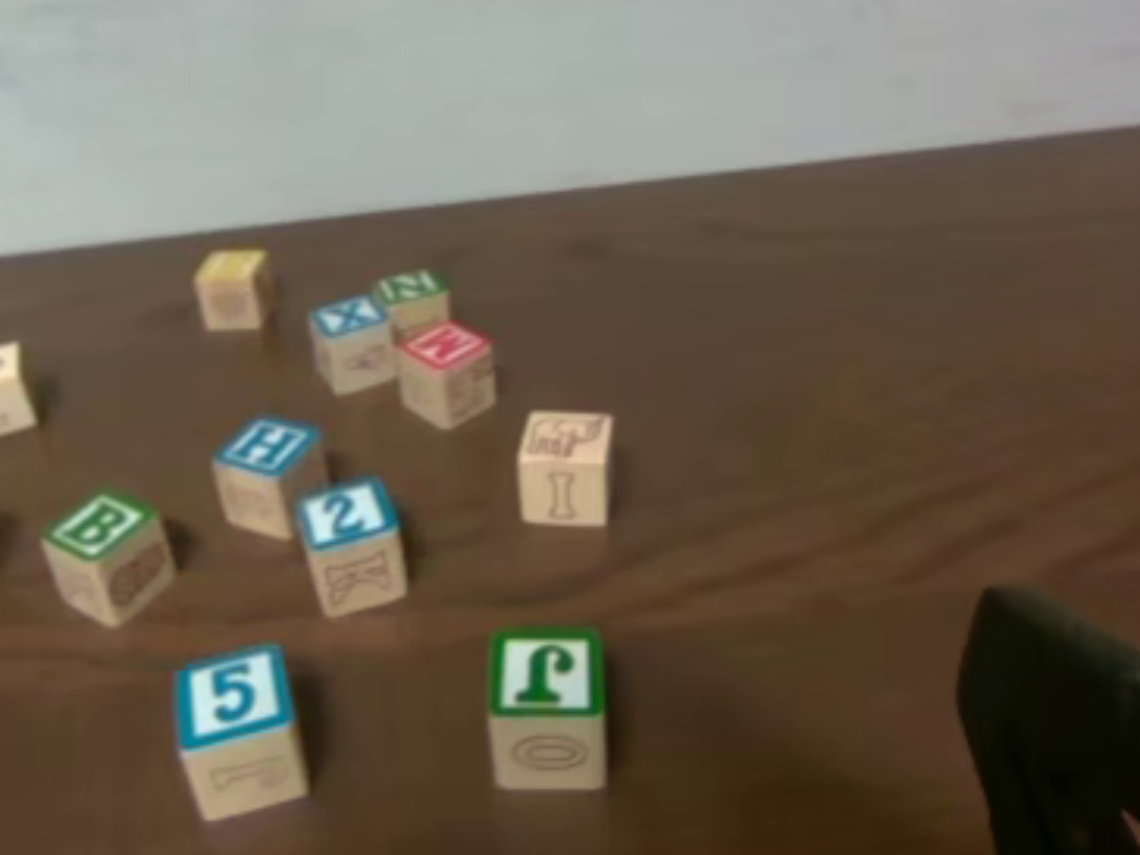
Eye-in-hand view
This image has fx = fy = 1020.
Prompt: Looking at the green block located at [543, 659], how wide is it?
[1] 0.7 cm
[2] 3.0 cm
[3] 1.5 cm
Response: 2

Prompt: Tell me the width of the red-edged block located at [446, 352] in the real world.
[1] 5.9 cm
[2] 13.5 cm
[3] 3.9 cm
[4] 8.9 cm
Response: 3

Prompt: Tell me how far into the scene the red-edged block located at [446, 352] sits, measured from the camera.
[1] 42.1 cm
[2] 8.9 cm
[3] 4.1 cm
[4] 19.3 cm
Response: 1

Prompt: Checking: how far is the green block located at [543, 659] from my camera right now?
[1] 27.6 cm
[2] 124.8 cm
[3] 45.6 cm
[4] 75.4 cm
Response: 1

